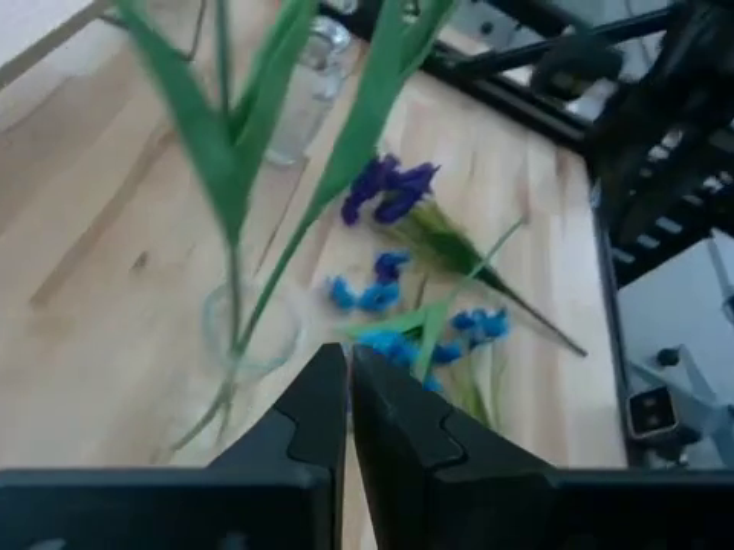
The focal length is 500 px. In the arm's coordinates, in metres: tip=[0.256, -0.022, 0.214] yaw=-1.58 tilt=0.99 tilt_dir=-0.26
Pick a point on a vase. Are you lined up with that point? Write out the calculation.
Vase: pixel (210, 419)
Where the gripper would land if lowered vertically: (190, 516)
Gap right in the image ≈ 0.004 m
Gap up in the image ≈ 0.056 m
Image right, in the arm's axes = (cos(yaw), sin(yaw)) = (cos(-1.58), sin(-1.58)) = (-0.009, -1.000)
Image up, in the arm's axes = (-sin(yaw), cos(yaw)) = (1.000, -0.009)
Move = gap right · image right + gap up · image up = 0.004 · (-0.009, -1.000) + 0.056 · (1.000, -0.009) = (0.056, -0.005) m
New position = tip + move = (0.256, -0.022) + (0.056, -0.005) = (0.312, -0.027) m
Length of the move = √(0.056² + (-0.005)²) = 0.056 m
Lined up (within 0.02 m)? 0.056 ≥ 0.02, so no
